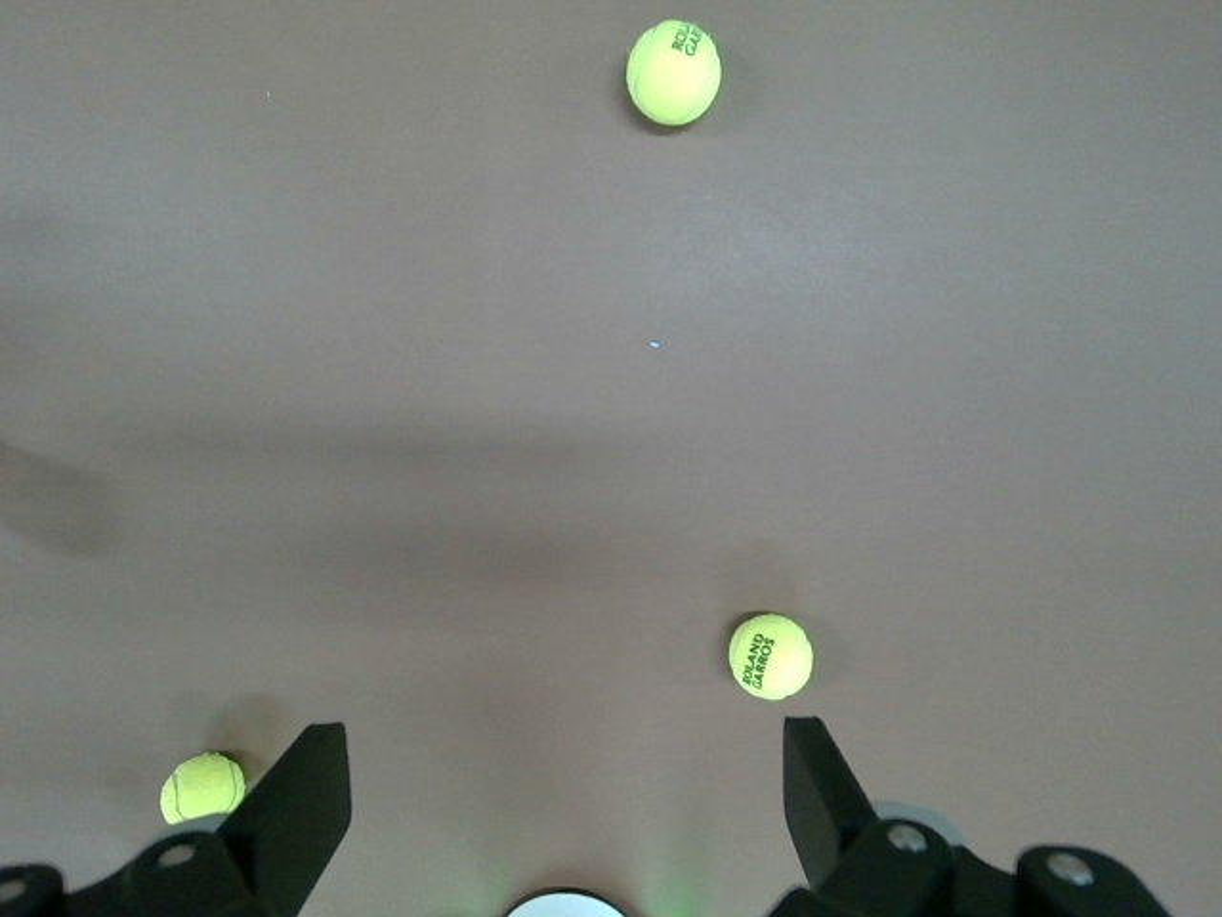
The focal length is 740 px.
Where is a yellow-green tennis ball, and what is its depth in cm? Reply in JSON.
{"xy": [673, 62], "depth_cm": 51.3}
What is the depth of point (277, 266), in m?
0.608
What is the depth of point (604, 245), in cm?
59.5
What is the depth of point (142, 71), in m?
0.583
